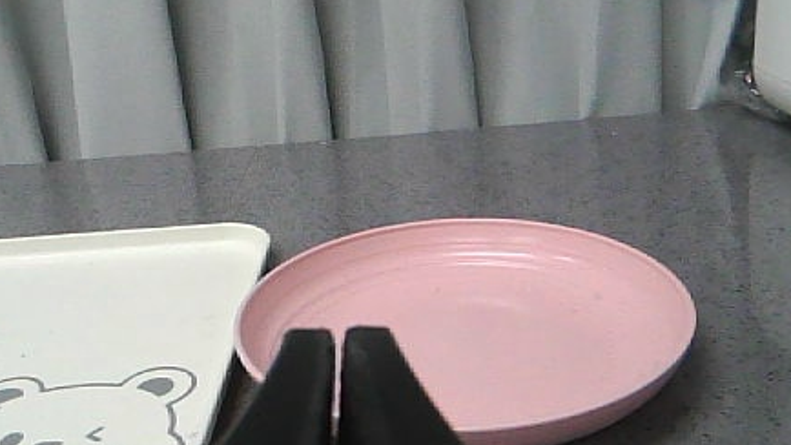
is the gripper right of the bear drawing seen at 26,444 yes
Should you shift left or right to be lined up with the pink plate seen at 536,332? right
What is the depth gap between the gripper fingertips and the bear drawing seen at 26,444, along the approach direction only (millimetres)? 205
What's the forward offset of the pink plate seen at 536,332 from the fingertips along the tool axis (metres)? 0.255
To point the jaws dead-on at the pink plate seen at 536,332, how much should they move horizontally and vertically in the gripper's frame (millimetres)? right by 93, down by 147
